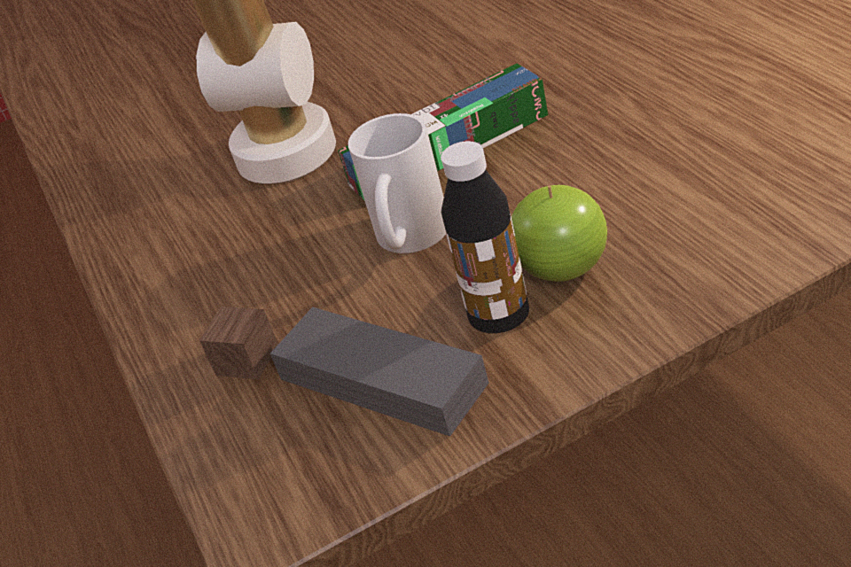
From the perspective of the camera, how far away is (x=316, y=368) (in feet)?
2.718

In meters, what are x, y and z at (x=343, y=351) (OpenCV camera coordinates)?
(-0.062, 0.051, 0.836)

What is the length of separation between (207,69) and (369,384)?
0.389 meters

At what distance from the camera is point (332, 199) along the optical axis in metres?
1.046

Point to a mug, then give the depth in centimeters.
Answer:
[399, 182], 91.1 centimeters

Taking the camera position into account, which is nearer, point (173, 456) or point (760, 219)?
point (173, 456)

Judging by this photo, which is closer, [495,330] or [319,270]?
[495,330]

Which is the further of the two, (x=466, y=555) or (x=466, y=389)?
(x=466, y=555)

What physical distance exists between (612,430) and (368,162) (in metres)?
1.011

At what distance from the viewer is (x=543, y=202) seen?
853mm

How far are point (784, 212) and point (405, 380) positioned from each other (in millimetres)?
342

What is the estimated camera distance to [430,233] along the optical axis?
95.2cm

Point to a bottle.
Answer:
(482, 242)

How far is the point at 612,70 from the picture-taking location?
1115 millimetres

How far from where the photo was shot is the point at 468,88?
106.5cm

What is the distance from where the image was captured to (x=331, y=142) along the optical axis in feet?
3.610

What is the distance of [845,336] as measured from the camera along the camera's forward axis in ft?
6.030

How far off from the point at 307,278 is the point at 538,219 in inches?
8.87

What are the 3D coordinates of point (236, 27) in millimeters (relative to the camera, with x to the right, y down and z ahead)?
(-169, -229, 991)
